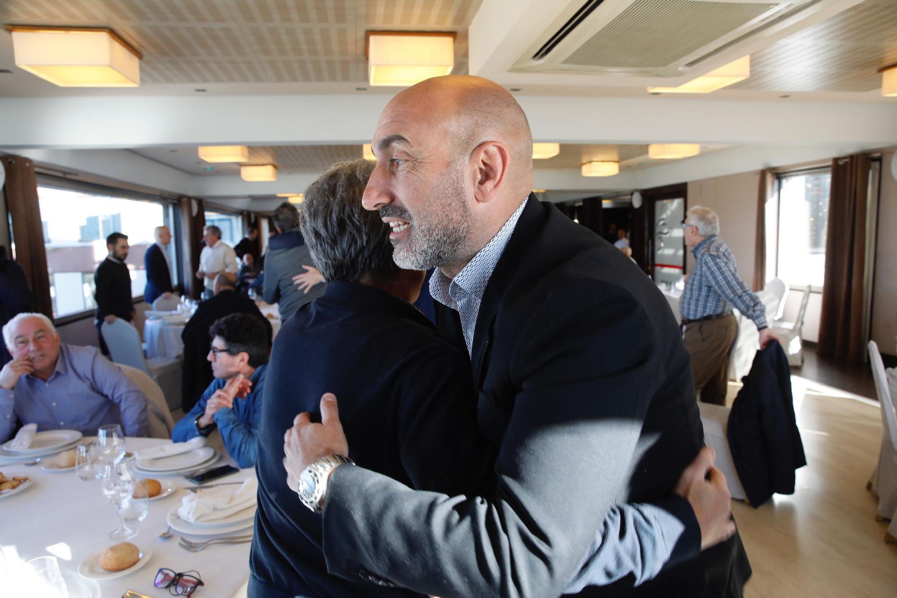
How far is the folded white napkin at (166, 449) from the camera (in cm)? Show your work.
Endpoints: (134, 457), (206, 441)
Physical size: about 29.0 cm
Apparent size = sqrt((206 - 134)^2 + (457 - 441)^2) = 74 px
Focal length: about 580 px
Distance from the camera = focal length * physical size / apparent size = 580 * 29.0 / 74 = 227.3 cm
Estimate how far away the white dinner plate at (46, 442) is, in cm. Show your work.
Endpoints: (0, 451), (82, 435)
Physical size: about 37.1 cm
Apparent size = sqrt((82 - 0)^2 + (451 - 435)^2) = 84 px
Distance from the camera = focal length * physical size / apparent size = 580 * 37.1 / 84 = 256.2 cm
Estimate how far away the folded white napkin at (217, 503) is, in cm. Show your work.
Endpoints: (177, 512), (257, 489)
Physical size: about 25.0 cm
Apparent size = sqrt((257 - 177)^2 + (512 - 489)^2) = 83 px
Distance from the camera = focal length * physical size / apparent size = 580 * 25.0 / 83 = 174.7 cm
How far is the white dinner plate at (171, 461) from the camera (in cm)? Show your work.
Endpoints: (139, 470), (217, 453)
Physical size: about 30.4 cm
Apparent size = sqrt((217 - 139)^2 + (470 - 453)^2) = 80 px
Distance from the camera = focal length * physical size / apparent size = 580 * 30.4 / 80 = 220.4 cm
